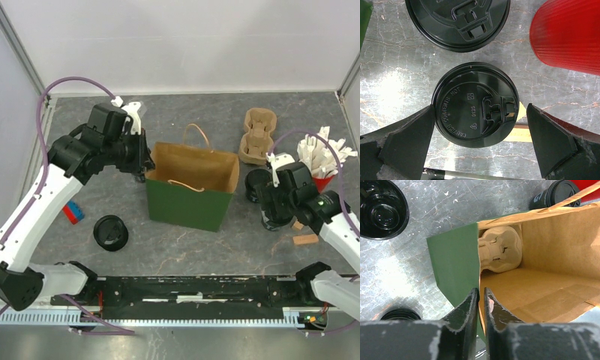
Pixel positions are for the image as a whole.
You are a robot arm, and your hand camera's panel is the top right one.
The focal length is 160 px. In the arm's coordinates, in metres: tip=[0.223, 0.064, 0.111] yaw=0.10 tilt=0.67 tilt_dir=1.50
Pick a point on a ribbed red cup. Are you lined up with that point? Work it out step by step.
Ribbed red cup: pixel (583, 37)
Spot straight below the gripper: (480, 107)
Error right in the picture ≈ 0.089 m
Error up in the picture ≈ 0.063 m
Picture right, in the arm's axes = (cos(yaw), sin(yaw)) = (cos(0.10), sin(0.10)) = (0.995, 0.100)
Picture up, in the arm's axes = (-sin(yaw), cos(yaw)) = (-0.100, 0.995)
Move = error right × picture right + error up × picture up = 0.089 × (0.995, 0.100) + 0.063 × (-0.100, 0.995) = (0.082, 0.072) m
New position = tip + move = (0.223, 0.064) + (0.082, 0.072) = (0.305, 0.136) m
Distance to move = √(0.082² + 0.072²) = 0.109 m
Lined up (within 0.02 m)? 0.109 ≥ 0.02, so no
